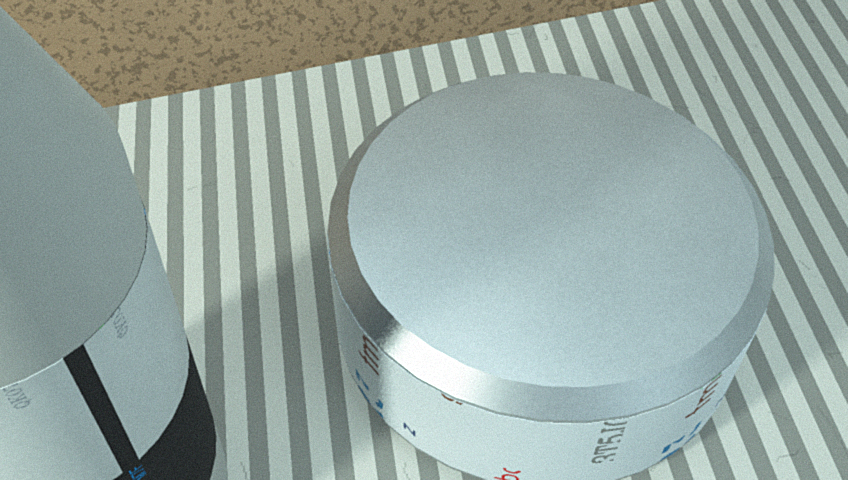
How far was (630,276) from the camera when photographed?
17.4 cm

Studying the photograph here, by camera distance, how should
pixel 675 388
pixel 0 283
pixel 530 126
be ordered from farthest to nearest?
pixel 530 126 > pixel 675 388 > pixel 0 283

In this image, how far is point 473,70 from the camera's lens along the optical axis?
260 millimetres

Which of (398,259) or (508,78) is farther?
(508,78)

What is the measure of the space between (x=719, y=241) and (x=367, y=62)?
11.8 cm

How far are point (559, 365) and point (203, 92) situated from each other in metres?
0.135

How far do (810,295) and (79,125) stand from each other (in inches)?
6.47

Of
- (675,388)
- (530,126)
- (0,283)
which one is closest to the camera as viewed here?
(0,283)

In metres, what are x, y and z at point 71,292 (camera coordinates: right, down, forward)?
(-0.040, 0.006, 0.112)

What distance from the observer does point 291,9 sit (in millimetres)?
244

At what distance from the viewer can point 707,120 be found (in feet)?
0.818

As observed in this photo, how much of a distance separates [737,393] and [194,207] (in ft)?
0.420

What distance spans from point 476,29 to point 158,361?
15.9cm

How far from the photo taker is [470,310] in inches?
6.67

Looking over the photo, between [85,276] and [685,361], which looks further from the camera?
[685,361]

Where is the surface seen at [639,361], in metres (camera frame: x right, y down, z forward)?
(0.036, 0.020, 0.163)

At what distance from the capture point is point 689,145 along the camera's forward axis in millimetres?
195

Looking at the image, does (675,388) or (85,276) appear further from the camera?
(675,388)

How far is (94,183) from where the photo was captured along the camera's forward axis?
0.112 metres

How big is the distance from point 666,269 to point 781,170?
0.080 m

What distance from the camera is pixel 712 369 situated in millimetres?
166

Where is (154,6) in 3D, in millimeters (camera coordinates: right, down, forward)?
(-64, -55, 231)

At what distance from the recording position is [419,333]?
0.545 ft
